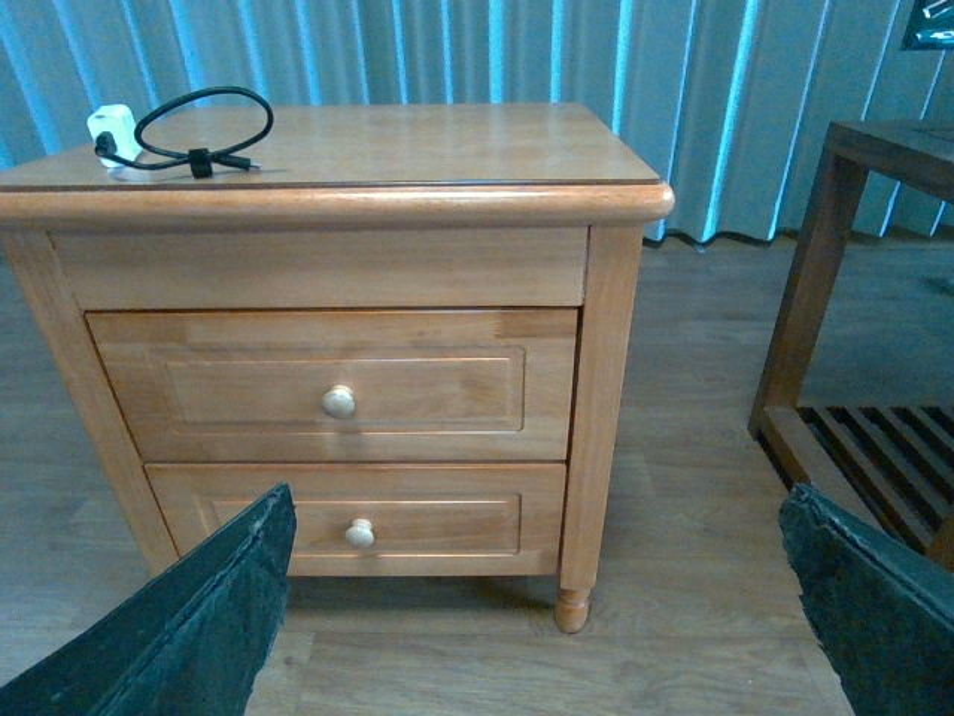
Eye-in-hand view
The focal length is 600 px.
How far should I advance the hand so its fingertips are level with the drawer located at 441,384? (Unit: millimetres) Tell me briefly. Around 317 millimeters to go.
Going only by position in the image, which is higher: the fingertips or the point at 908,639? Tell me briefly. The fingertips are higher in the image.
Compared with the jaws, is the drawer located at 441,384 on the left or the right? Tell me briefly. Left, I think.
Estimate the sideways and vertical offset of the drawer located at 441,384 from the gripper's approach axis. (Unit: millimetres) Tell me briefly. Go 37 millimeters left and 175 millimeters down.
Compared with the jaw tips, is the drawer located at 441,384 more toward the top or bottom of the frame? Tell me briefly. The drawer located at 441,384 is nearer the top of the frame than the jaw tips.
